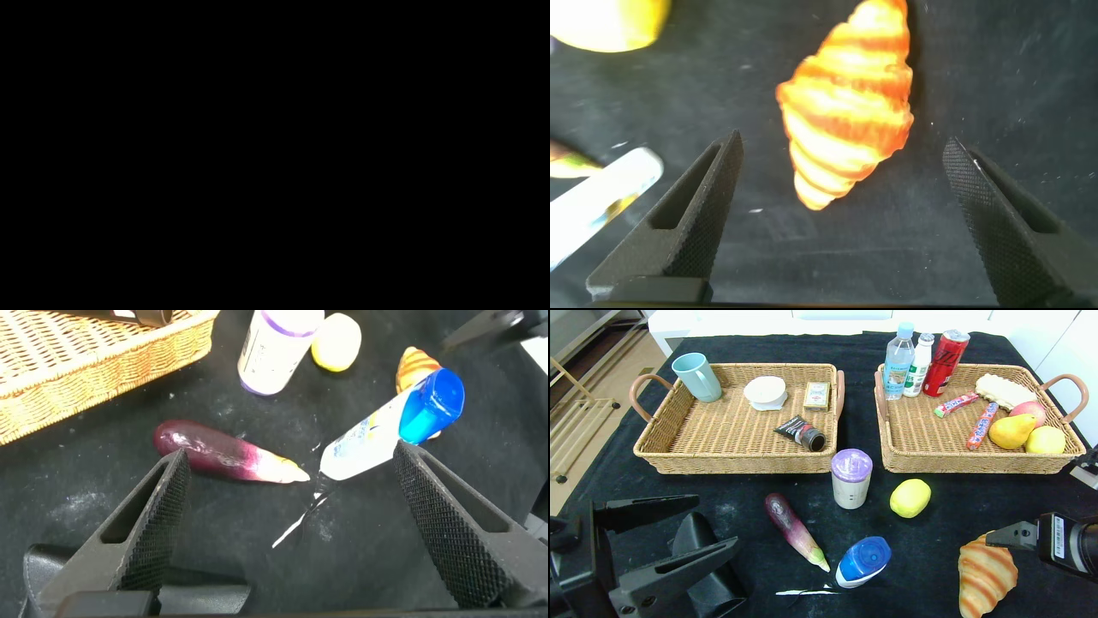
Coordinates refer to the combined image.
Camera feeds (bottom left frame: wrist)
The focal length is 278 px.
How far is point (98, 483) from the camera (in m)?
0.26
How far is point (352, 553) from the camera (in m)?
0.32
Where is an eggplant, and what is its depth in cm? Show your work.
Pixel: (218, 453)
Endpoints: (154, 430), (294, 481)
Size in the image = √((294 − 154)² + (481 − 430)²) = 149 px
Physical size ≈ 15.3 cm
Distance = focal length × physical size / size in the image = 278 × 15.3 / 149 = 28.5 cm
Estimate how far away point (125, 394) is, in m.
0.29
